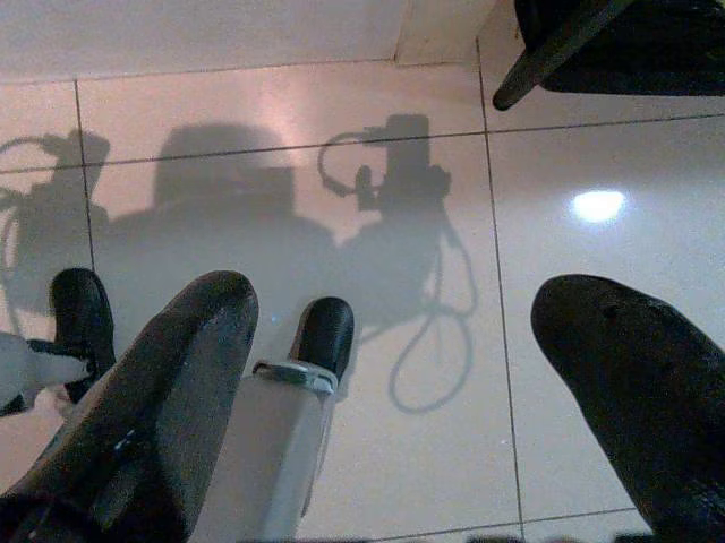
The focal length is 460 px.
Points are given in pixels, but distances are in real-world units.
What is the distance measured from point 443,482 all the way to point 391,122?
1.720ft

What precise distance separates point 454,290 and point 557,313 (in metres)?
0.57

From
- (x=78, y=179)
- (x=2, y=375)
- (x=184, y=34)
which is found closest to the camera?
(x=2, y=375)

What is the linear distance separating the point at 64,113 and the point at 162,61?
15.9 centimetres

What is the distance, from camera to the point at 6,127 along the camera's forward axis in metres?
0.62

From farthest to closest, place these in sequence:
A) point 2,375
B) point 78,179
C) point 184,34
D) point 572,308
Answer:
point 78,179, point 184,34, point 2,375, point 572,308

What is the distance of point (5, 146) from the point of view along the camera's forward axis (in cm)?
62.4

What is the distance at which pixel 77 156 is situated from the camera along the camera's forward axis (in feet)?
2.06

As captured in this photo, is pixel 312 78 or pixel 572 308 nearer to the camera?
pixel 572 308

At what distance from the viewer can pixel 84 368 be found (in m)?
0.57

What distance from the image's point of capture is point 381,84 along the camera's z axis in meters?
0.64

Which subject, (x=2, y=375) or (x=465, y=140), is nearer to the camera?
(x=2, y=375)

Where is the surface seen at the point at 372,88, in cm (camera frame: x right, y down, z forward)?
(1.4, -25.2, 64.3)

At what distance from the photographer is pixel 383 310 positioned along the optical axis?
654 mm

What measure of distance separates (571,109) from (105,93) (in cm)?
65.7

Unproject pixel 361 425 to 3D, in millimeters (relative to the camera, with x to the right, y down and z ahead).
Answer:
(-1, 229, 658)

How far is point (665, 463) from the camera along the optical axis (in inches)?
2.63

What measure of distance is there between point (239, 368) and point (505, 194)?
0.62m

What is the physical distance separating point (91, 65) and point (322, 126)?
31.2 centimetres

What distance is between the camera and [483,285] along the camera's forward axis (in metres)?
0.66

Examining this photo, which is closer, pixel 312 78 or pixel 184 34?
pixel 184 34

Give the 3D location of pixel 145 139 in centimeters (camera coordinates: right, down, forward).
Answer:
(-30.1, -17.7, 63.1)

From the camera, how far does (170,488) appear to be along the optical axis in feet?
0.21
